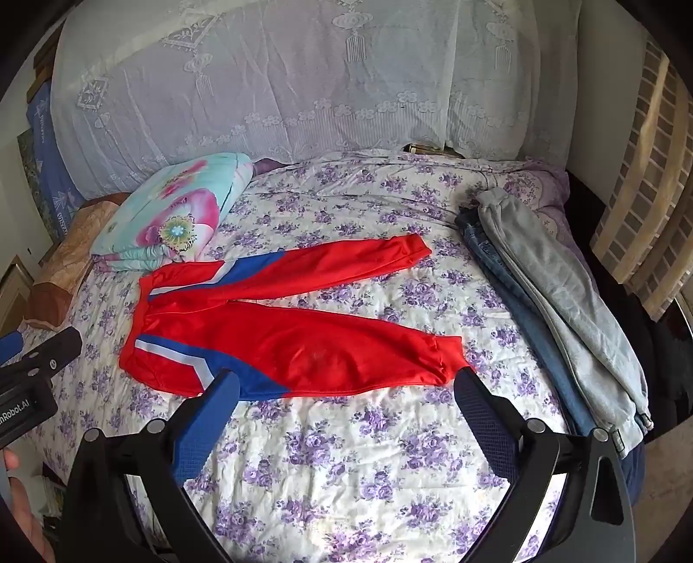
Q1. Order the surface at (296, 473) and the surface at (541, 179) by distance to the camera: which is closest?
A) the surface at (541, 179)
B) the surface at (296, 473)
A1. B

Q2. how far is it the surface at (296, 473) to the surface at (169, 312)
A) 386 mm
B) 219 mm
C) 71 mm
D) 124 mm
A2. A

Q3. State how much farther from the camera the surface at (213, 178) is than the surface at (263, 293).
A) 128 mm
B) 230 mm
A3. A

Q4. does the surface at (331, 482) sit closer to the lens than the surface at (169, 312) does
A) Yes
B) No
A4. A

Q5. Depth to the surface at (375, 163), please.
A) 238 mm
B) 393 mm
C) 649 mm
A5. C

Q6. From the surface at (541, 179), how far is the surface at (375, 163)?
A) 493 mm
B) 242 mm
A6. A

